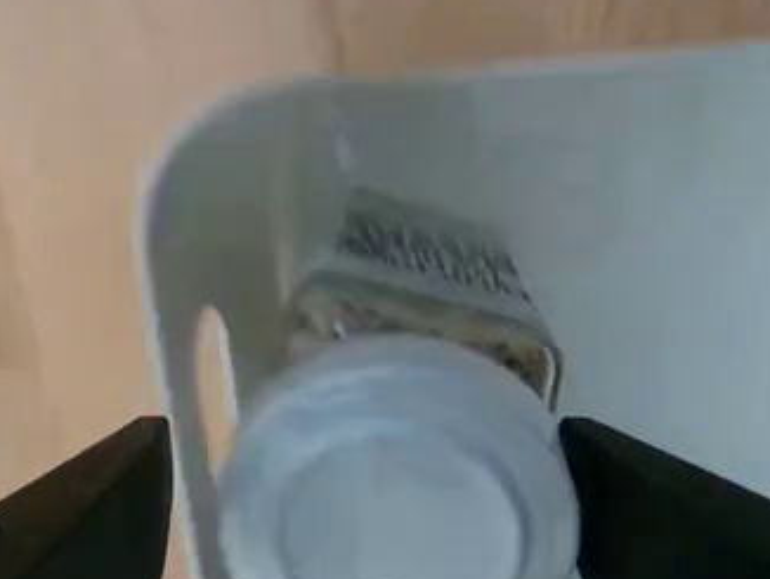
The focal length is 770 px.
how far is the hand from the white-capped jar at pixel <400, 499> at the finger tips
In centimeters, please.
2.1

